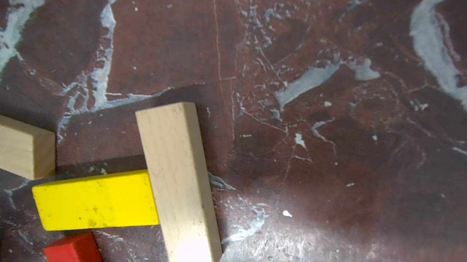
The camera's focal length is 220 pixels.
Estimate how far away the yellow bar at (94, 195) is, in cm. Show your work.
Actual span ≈ 3.1 cm
Opposite edges: (92, 176), (98, 227)
Span in pixels = sqrt((98 - 92)^2 + (227 - 176)^2) = 51 px
Depth = focal length * actual span / span in pixels = 220 * 3.1 / 51 = 13.4 cm
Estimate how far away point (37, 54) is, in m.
0.143
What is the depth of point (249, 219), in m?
0.134
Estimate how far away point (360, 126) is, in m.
0.111
